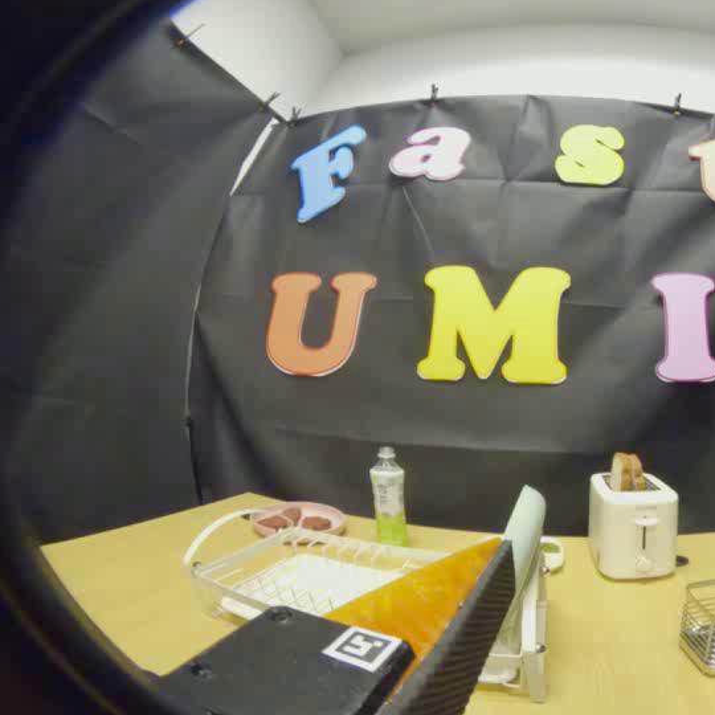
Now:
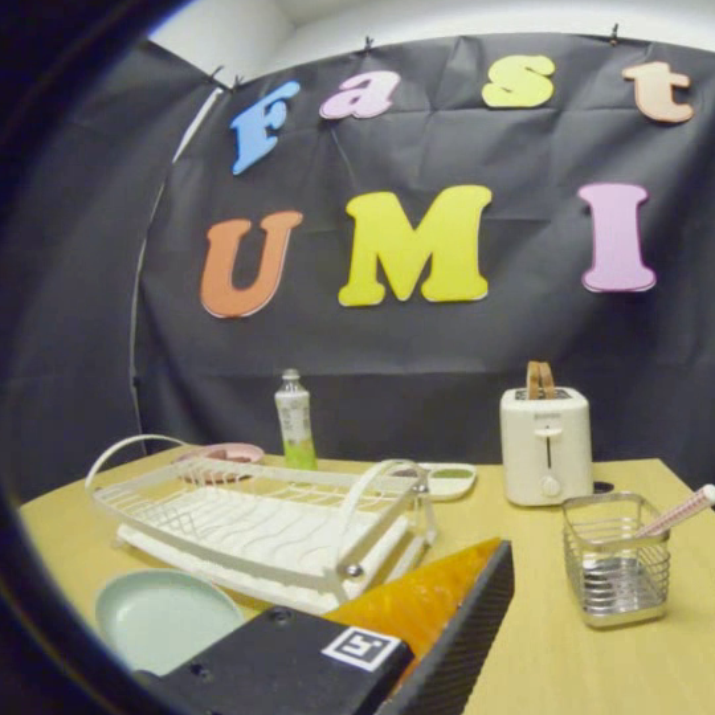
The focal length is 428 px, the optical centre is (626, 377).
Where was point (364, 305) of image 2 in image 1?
[444, 379]
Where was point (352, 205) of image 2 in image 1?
[430, 277]
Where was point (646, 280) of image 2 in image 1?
[713, 371]
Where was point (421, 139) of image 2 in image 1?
[497, 212]
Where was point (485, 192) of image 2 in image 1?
[563, 276]
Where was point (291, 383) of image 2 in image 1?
[387, 461]
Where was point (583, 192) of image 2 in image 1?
[656, 281]
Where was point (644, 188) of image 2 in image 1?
[712, 279]
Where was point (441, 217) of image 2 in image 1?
[521, 299]
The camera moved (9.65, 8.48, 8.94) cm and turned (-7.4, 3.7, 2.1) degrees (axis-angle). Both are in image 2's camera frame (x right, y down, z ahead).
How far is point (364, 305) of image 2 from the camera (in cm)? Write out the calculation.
Same point in image 1: (444, 379)
Lens distortion: too large to triangulate
Estimated depth: about 79.1 cm
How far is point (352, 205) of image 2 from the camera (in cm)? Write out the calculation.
Same point in image 1: (430, 277)
Lens distortion: too large to triangulate
Estimated depth: about 76.9 cm
